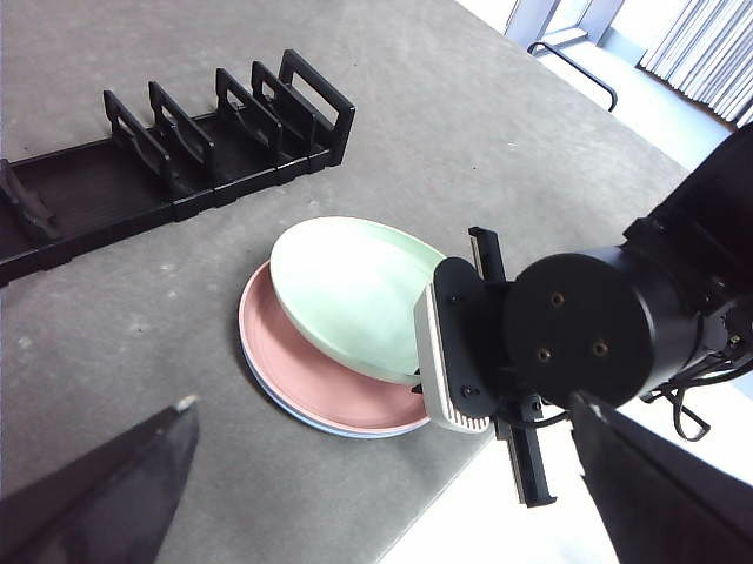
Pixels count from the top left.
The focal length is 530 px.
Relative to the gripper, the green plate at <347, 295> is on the left.
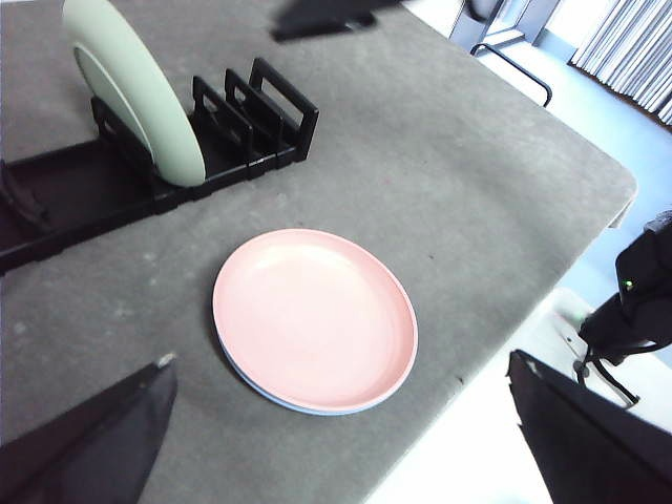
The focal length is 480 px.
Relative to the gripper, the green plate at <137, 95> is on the left.
